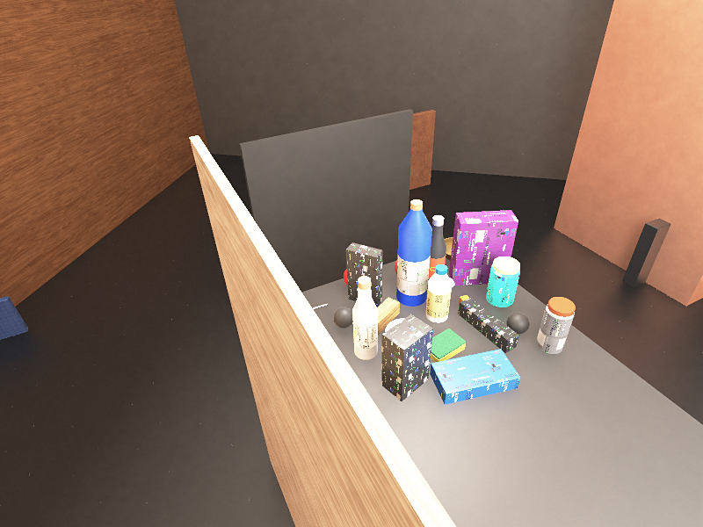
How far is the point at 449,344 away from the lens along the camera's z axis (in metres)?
1.137

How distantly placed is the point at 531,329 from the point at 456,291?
0.775 ft

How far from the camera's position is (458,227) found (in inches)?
50.02

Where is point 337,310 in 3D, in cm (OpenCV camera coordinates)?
(-3.6, 12.6, 121.6)

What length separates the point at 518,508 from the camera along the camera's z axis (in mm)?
839

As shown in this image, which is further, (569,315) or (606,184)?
(606,184)

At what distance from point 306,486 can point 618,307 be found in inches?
82.53

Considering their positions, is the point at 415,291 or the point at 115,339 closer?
the point at 415,291

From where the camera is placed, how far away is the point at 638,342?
218.2 cm

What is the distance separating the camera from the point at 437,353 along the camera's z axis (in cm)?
111.5

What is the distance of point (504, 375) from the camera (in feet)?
3.409

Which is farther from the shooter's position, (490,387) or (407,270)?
(407,270)

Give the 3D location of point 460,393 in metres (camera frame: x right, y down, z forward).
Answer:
(0.242, 0.289, 1.014)

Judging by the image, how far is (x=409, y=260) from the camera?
47.58 inches

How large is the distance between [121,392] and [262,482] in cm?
82.5

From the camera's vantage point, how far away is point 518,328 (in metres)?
1.165

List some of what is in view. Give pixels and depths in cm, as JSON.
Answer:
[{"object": "bottle", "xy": [438, 295], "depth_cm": 118.6}, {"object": "box", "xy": [474, 376], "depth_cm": 104.0}]

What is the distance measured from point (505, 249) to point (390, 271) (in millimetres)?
351
